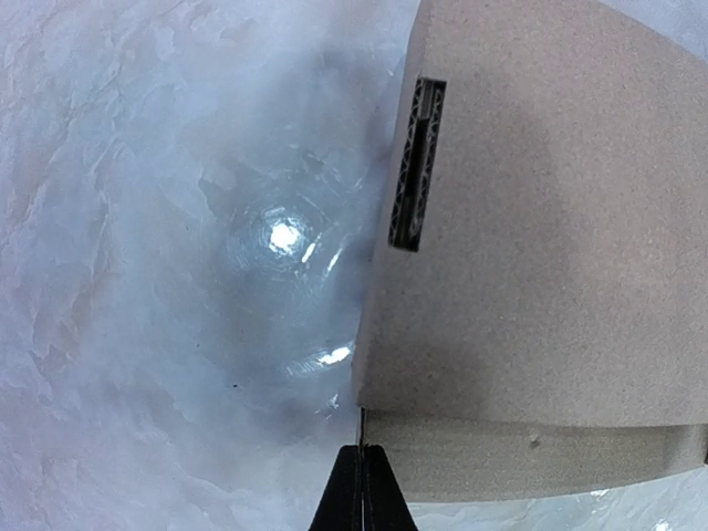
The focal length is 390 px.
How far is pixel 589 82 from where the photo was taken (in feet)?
0.226

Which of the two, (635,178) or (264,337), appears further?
(264,337)

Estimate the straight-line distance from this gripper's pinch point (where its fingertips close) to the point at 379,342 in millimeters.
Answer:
42

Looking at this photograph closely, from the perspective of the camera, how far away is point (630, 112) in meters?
0.068

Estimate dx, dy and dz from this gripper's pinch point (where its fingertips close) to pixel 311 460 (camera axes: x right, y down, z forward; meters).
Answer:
(-0.017, 0.018, 0.033)

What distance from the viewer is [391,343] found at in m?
0.074

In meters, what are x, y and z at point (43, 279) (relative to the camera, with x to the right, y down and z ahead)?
(-0.122, 0.005, 0.120)

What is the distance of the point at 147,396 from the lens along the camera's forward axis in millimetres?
125

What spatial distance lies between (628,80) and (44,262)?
0.643 ft

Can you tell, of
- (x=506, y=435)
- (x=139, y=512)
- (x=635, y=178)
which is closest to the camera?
(x=635, y=178)

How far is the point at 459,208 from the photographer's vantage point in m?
0.071

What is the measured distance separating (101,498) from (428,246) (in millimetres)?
183

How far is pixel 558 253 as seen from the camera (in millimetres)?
70

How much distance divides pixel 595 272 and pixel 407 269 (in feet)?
0.130

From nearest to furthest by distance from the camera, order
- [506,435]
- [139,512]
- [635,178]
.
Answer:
1. [635,178]
2. [506,435]
3. [139,512]

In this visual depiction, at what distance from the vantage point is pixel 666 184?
6.8cm

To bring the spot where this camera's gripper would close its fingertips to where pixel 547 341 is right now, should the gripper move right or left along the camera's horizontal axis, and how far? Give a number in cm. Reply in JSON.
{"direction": "right", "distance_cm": 3.7}

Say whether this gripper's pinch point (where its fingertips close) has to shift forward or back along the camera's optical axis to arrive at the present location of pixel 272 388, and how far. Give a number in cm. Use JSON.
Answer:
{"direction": "forward", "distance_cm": 2.9}

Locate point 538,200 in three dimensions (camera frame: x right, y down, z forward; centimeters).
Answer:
(3.6, -1.3, 7.0)

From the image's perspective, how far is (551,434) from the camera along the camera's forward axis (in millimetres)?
107

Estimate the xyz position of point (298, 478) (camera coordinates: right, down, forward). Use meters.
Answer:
(-0.021, 0.078, 0.128)

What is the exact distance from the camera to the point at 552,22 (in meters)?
0.069

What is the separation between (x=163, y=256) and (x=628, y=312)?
13.2 centimetres

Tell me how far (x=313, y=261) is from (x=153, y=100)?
0.257 feet

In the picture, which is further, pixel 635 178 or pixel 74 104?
pixel 74 104

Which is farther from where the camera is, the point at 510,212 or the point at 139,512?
the point at 139,512
